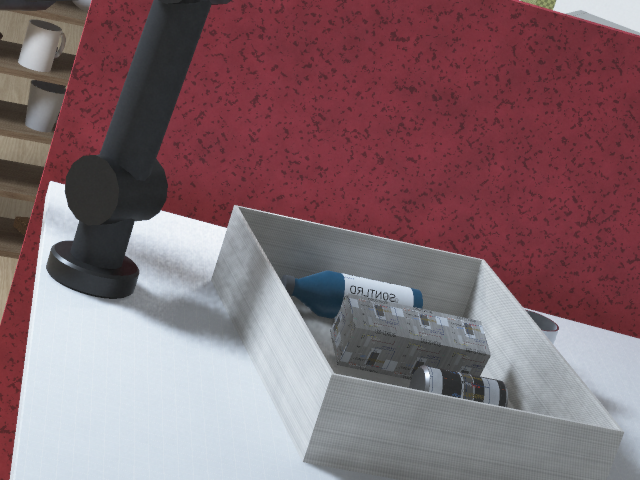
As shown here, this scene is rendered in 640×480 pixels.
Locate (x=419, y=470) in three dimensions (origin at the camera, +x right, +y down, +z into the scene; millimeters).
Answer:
(124, 287, 2820)

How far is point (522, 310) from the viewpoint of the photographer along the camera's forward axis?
10.597ft

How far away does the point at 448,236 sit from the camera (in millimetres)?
3705

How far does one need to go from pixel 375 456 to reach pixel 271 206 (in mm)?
936

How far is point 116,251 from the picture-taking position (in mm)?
3118

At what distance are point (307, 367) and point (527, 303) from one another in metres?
0.989

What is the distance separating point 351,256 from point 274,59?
1.331 feet

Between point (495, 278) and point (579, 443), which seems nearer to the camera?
point (579, 443)

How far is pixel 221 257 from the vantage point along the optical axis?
329.3 centimetres

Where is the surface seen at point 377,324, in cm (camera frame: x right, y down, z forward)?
(7.9, 11.6, 311.9)

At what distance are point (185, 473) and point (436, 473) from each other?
14.03 inches

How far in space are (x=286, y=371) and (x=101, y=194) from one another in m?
0.377

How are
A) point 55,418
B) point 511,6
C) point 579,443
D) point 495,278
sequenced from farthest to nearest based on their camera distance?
point 511,6 → point 495,278 → point 579,443 → point 55,418

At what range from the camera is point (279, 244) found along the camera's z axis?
3.321m

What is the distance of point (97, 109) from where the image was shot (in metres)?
3.592

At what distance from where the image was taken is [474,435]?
2820mm

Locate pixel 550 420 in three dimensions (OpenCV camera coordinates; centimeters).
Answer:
(28.8, 22.6, 283.8)

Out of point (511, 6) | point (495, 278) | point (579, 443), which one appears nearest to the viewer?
point (579, 443)

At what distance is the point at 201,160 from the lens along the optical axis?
3.632 m

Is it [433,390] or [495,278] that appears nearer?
[433,390]

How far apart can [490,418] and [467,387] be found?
0.217 metres

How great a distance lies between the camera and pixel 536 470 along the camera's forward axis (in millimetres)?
2859
